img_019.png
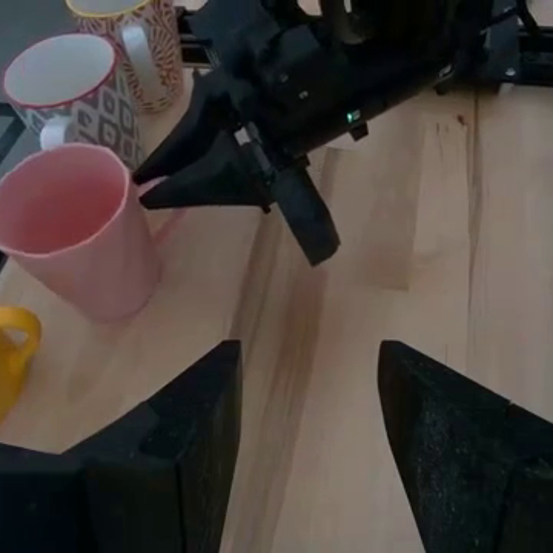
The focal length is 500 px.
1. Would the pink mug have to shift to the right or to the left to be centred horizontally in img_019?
Right
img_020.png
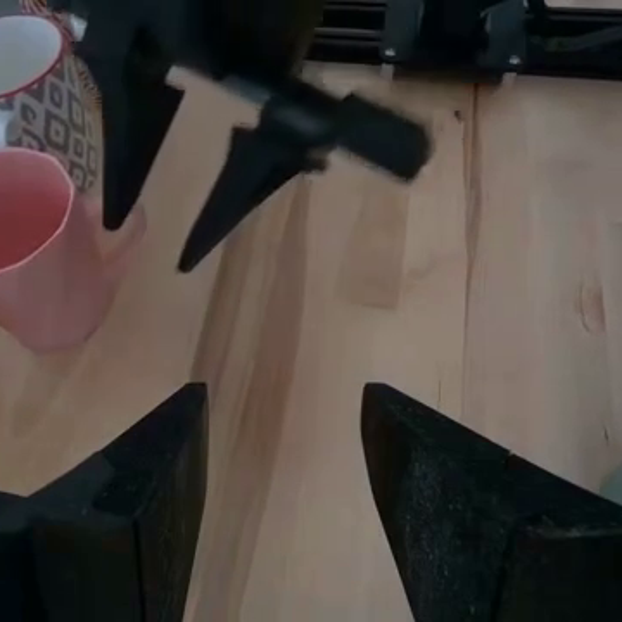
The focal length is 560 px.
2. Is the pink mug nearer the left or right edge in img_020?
Left
